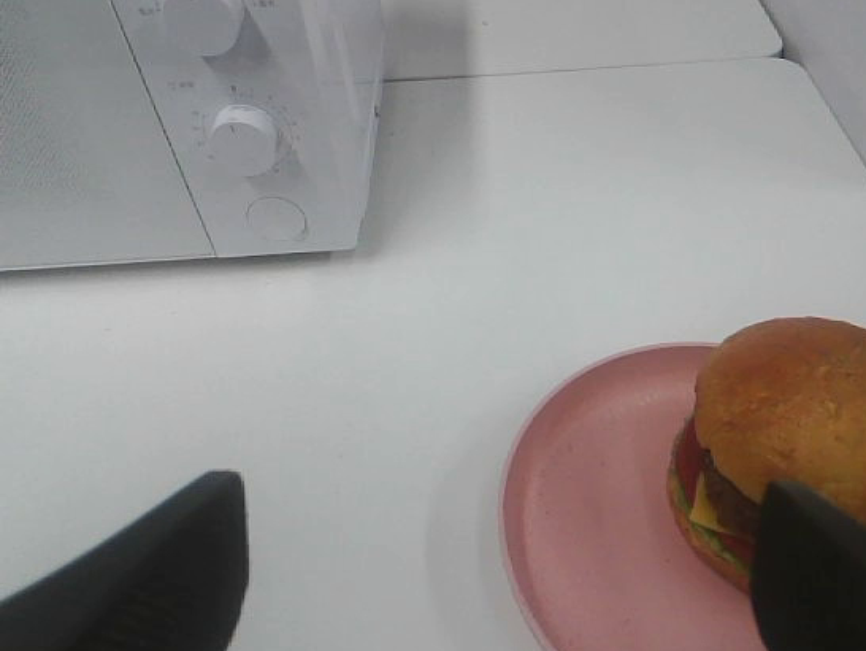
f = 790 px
In a swap of the burger and the round button at (202, 5), is the burger's trip across the image toward the left or right? left
Laying a cloth over one half of the frame, left or right, which half leaves the burger uncovered? left
